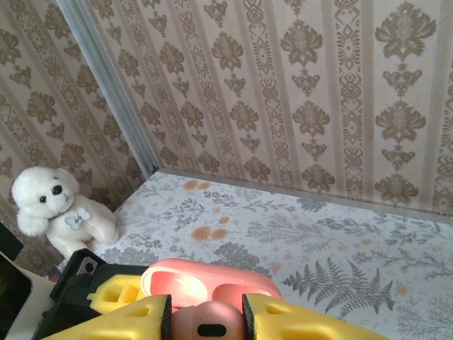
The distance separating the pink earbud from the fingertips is 0.9 centimetres.
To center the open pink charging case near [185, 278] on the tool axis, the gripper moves 0.9 centimetres left and 2.3 centimetres down.
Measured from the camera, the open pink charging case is 13.9 centimetres away.
